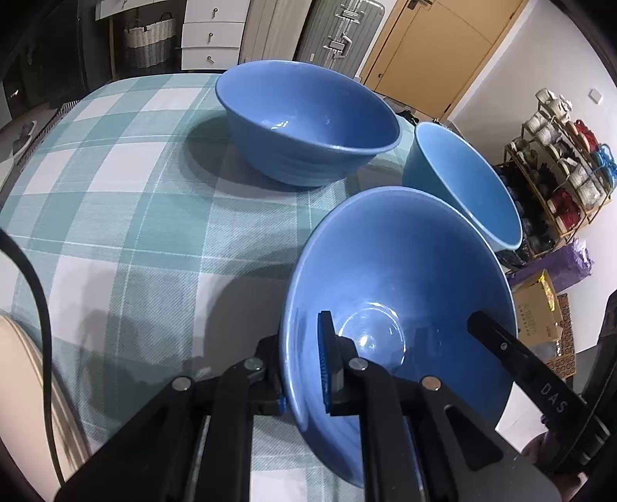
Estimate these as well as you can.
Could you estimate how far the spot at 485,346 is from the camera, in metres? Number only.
0.123
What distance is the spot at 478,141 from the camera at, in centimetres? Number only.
141.4
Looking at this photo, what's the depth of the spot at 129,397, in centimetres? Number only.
10.7
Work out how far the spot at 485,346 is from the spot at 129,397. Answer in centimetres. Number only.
25.3
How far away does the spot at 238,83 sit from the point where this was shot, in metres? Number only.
0.169
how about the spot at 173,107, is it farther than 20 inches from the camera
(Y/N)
N
